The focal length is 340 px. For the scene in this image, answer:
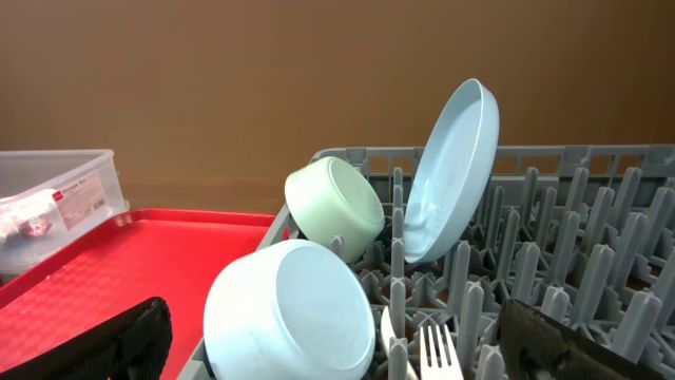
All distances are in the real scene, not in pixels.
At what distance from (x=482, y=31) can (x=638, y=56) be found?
8.39 inches

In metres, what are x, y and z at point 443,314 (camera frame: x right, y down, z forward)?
(0.100, 0.115, 0.314)

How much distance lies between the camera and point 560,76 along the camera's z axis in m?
0.50

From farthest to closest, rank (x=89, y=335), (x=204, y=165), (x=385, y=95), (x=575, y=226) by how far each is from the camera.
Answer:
(x=204, y=165) > (x=385, y=95) > (x=575, y=226) > (x=89, y=335)

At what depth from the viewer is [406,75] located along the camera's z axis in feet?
1.79

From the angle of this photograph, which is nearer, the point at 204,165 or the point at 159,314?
the point at 159,314

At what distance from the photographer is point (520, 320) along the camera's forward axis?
0.276ft

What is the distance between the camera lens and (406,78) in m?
0.55

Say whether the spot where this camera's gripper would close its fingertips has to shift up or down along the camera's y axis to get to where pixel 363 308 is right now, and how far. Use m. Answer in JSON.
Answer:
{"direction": "down", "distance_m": 0.050}

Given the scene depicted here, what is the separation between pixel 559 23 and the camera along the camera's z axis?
0.47 m

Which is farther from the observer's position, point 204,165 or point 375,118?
point 204,165

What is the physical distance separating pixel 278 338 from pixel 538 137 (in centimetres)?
53.3

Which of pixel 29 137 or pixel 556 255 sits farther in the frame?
pixel 29 137

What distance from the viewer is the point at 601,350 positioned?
65 mm

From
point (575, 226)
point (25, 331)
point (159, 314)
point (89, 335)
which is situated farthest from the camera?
point (25, 331)

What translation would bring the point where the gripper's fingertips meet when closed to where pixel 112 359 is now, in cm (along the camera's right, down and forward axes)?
(-4.6, 0.1, -2.4)

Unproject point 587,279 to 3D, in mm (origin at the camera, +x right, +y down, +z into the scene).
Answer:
(208, 74, 278)

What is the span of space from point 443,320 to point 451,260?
64 mm

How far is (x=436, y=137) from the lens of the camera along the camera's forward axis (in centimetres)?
41.4

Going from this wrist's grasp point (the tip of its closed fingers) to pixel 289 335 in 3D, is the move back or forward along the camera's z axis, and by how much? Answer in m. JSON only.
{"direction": "forward", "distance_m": 0.092}

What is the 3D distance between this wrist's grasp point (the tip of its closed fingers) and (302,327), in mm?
112

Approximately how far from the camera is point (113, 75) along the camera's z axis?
0.65 meters

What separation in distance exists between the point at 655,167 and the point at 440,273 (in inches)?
12.72

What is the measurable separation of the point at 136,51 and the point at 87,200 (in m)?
0.29

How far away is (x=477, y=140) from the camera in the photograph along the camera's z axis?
0.26m

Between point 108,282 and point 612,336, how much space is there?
51.4 centimetres

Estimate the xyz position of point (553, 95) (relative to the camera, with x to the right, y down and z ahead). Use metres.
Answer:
(0.332, -0.142, 0.515)
